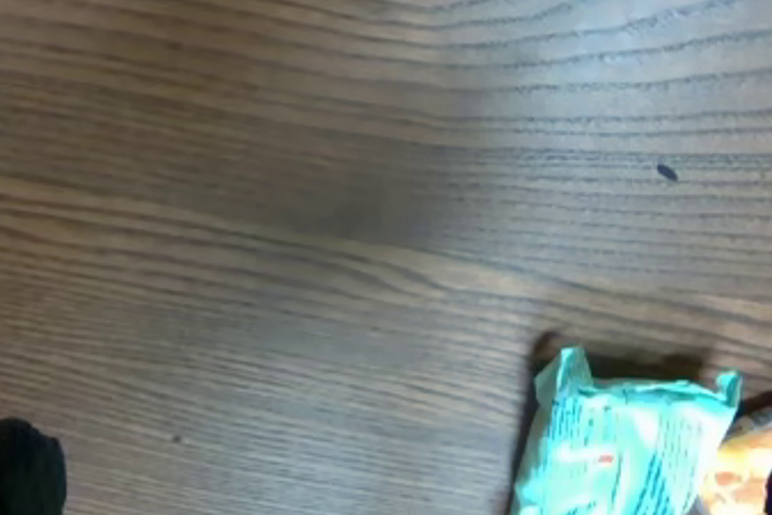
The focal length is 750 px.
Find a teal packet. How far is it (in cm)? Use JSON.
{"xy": [626, 433], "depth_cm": 26.8}
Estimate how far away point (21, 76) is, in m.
0.27
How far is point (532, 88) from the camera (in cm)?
26.7
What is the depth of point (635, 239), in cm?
28.0
